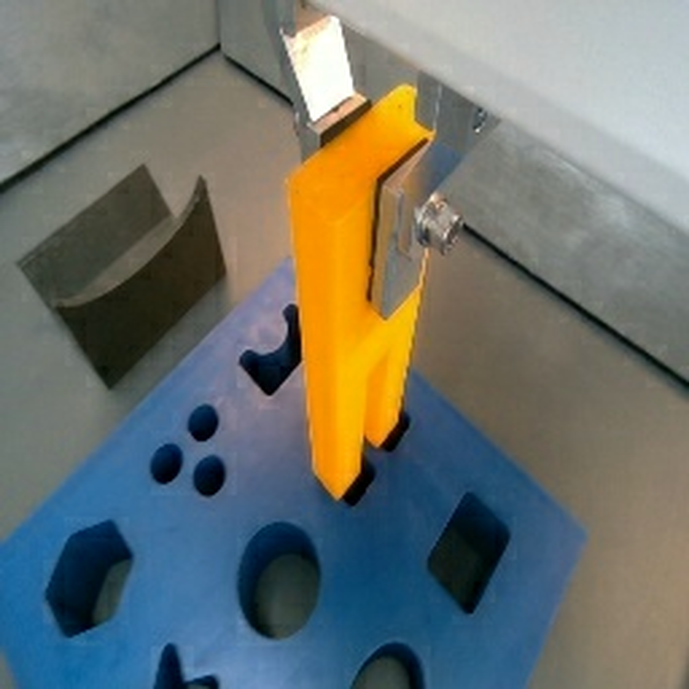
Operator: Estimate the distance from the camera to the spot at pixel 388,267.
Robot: 12.3 cm
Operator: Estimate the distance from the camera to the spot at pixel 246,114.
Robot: 46.3 cm
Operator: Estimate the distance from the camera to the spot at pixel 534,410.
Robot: 30.7 cm
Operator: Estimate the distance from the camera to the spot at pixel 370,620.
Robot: 20.4 cm
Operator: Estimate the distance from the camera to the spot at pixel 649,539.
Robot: 26.7 cm
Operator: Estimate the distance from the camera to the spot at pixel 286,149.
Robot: 43.7 cm
